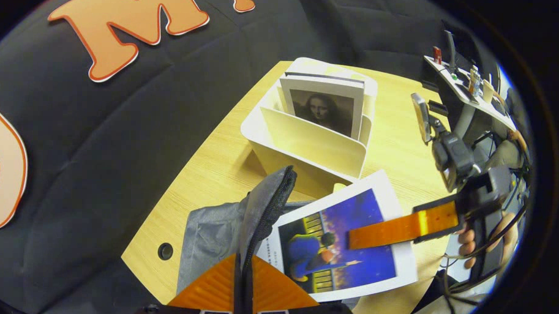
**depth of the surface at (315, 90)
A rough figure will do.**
~36 centimetres

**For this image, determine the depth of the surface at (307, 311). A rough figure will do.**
~6 centimetres

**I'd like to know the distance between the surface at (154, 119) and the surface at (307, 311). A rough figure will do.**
~49 centimetres

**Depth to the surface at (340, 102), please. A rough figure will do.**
~36 centimetres

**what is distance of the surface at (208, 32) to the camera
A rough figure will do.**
~44 centimetres

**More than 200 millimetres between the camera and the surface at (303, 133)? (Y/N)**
Y

